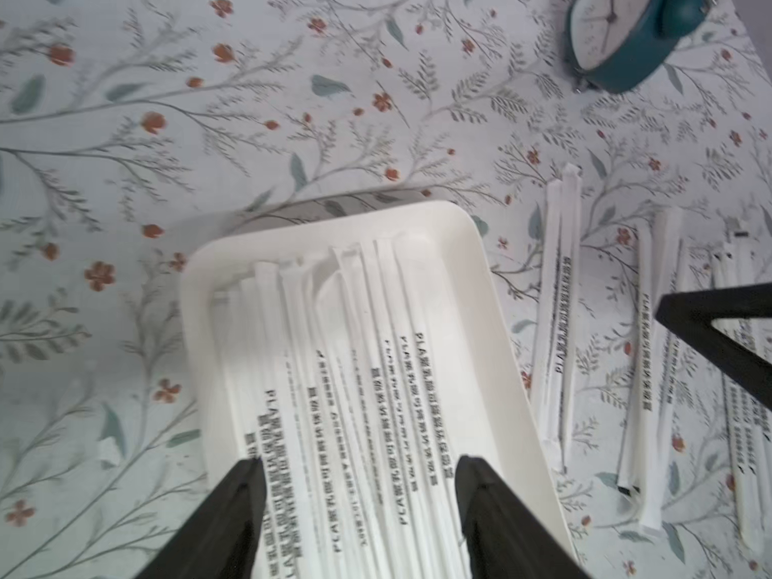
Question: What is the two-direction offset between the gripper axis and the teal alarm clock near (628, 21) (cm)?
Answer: Move the gripper 21.2 centimetres to the right and 14.2 centimetres up.

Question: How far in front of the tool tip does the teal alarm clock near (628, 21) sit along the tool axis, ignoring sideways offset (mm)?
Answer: 282 millimetres more.

